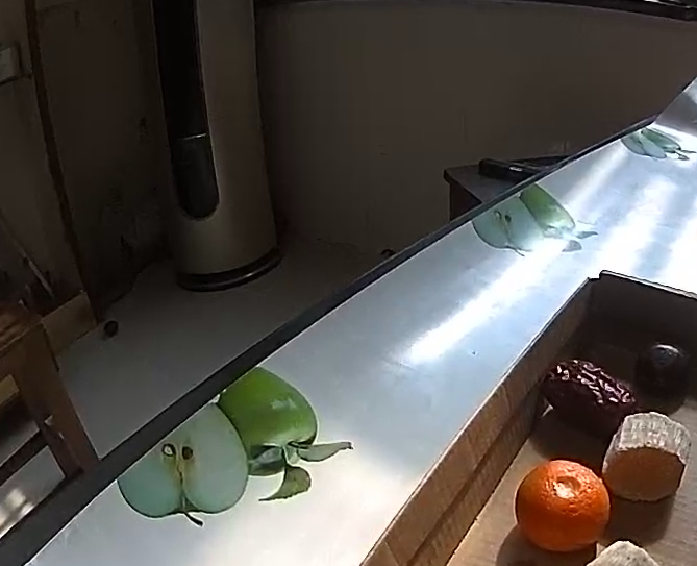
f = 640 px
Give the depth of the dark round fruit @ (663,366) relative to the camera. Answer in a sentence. I'd say 26 centimetres.
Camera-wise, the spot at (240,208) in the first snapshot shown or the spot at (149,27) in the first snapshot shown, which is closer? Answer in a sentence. It's the spot at (149,27) in the first snapshot shown.
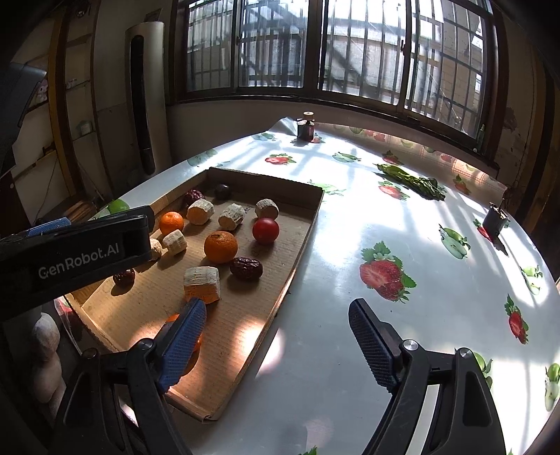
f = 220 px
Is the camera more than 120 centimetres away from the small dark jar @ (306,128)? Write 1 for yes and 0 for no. 0
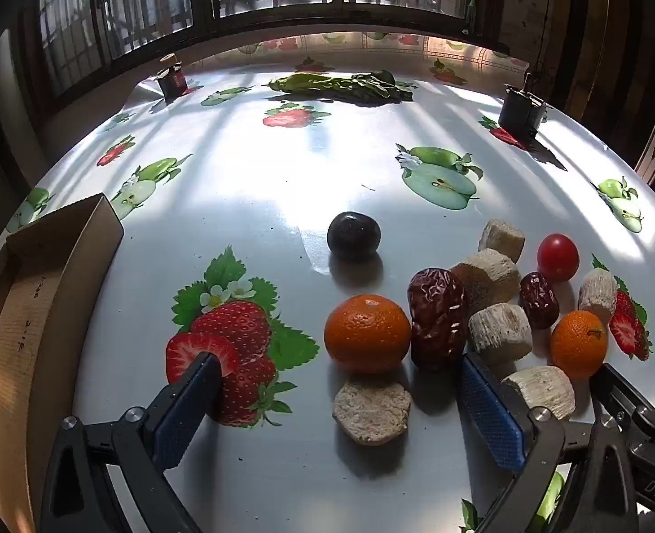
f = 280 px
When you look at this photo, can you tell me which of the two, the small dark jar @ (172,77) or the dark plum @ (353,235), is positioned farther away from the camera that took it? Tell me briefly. the small dark jar
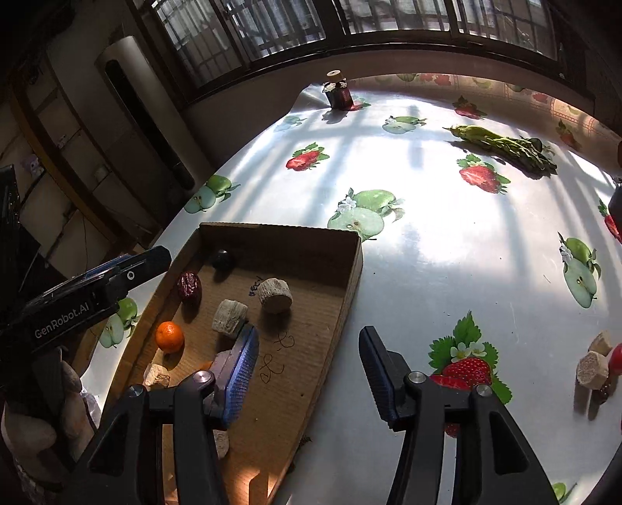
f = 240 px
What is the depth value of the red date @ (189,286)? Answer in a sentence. I'd say 23 centimetres.
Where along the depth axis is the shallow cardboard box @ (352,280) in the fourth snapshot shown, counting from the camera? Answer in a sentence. Its depth is about 17 centimetres.
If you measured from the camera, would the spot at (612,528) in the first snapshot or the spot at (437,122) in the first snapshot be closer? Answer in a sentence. The spot at (612,528) in the first snapshot is nearer.
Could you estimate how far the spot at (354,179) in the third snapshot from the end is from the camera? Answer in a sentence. Its depth is about 42 centimetres.
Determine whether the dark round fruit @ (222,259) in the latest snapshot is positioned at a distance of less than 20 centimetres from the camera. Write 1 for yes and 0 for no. 0
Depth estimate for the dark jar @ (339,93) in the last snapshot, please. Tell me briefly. 43 centimetres or so.
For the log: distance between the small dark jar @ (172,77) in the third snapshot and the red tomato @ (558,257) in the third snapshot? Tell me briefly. 65 centimetres or so.
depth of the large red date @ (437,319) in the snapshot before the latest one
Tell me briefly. 10 centimetres.
